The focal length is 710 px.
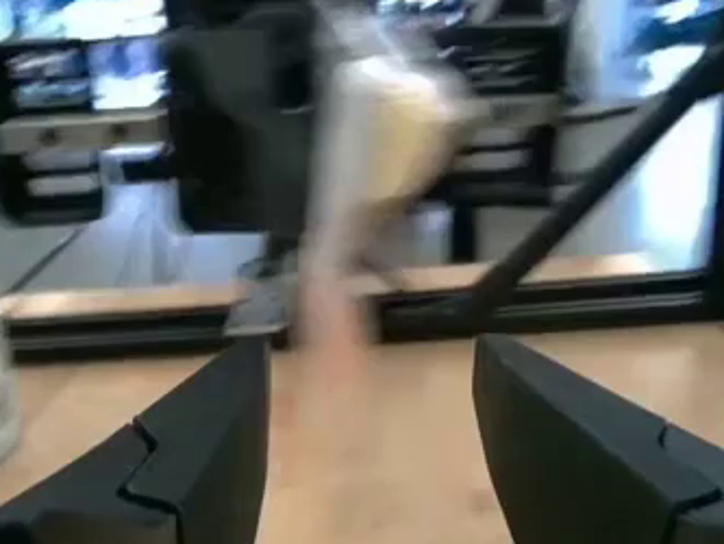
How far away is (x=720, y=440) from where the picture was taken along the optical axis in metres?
0.487

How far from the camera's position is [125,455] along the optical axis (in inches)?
2.64

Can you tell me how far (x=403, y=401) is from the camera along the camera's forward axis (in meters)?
0.548

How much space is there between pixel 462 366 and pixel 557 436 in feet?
1.701

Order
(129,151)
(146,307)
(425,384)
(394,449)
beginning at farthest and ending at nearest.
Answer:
(146,307)
(425,384)
(394,449)
(129,151)

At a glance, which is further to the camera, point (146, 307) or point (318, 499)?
point (146, 307)

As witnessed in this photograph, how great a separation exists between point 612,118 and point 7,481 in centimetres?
102.9

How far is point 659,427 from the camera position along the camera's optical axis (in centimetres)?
7.8

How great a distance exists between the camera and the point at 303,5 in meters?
0.216

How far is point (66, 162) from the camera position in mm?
208

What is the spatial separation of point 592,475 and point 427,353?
0.544 m

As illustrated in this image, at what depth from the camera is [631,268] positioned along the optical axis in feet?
2.375

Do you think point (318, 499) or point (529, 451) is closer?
point (529, 451)

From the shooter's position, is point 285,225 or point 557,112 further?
point 557,112

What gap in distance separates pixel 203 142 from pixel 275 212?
3.7 cm

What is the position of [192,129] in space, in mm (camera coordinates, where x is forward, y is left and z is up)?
(195, 48, 40)

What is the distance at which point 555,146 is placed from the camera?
23.7 centimetres

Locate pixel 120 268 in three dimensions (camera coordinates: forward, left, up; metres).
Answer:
(3.090, 1.085, 0.015)

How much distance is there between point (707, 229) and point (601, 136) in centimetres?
49.0

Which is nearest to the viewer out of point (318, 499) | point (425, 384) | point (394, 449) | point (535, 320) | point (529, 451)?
point (529, 451)

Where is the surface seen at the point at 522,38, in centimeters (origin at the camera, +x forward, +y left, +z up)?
(23.3, -5.3, 7.7)

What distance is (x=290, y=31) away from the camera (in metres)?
0.210

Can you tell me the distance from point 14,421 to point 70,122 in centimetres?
38.9
